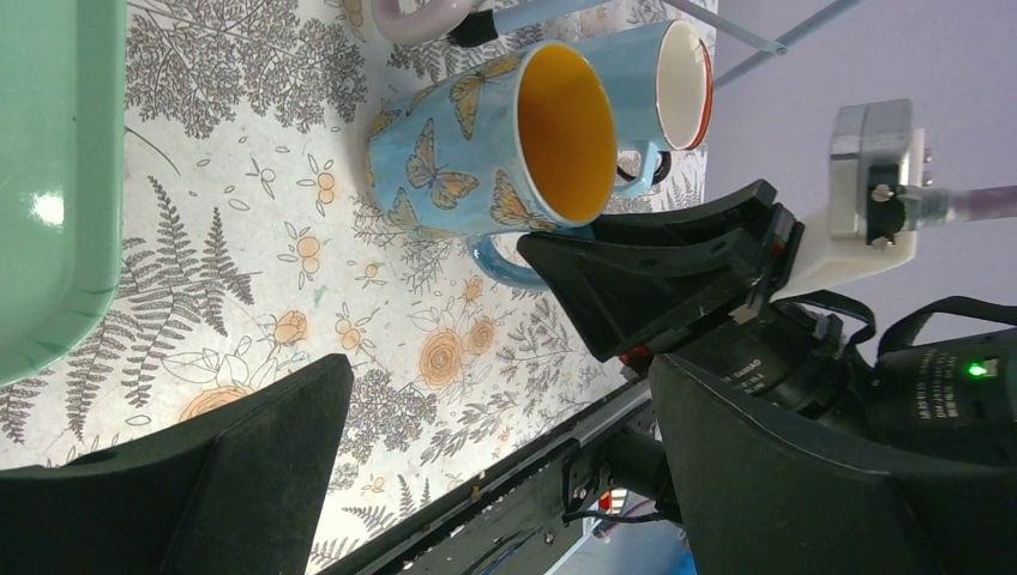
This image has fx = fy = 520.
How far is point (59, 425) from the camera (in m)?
0.204
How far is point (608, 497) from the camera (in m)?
0.584
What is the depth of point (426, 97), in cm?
25.2
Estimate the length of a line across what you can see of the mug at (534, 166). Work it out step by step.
Real size ≈ 13.4 cm
Endpoints: (393, 225), (615, 134)
Size in the image = √((615 - 393)² + (225 - 134)²) = 240 px
